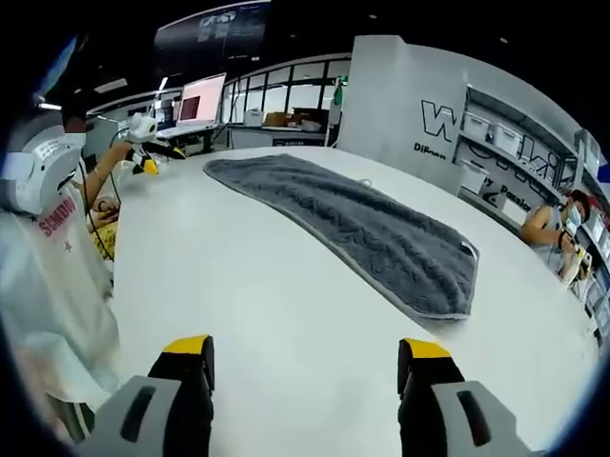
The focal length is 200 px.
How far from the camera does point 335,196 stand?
41.2 cm

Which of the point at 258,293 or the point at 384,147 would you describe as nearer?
the point at 258,293

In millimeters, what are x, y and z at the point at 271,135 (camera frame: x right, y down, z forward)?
(-427, -1298, 2140)

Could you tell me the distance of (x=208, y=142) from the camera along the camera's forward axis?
0.830m

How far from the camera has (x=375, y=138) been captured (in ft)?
8.265

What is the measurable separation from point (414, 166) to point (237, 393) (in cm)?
295.7

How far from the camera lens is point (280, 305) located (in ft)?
0.626

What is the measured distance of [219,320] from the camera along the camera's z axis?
164 mm

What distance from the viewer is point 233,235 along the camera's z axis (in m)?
0.276

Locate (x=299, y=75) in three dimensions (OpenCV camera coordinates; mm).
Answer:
(-154, -3747, 3309)

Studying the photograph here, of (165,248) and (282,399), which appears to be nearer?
(282,399)

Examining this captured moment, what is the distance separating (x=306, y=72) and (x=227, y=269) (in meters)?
4.786

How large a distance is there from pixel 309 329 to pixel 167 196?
16.39 inches

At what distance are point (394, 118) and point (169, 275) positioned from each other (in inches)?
120.83

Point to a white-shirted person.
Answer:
(48, 257)

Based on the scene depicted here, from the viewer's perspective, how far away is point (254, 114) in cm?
251.5

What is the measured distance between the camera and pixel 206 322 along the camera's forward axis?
0.159 metres

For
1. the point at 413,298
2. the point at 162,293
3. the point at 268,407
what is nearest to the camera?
the point at 268,407
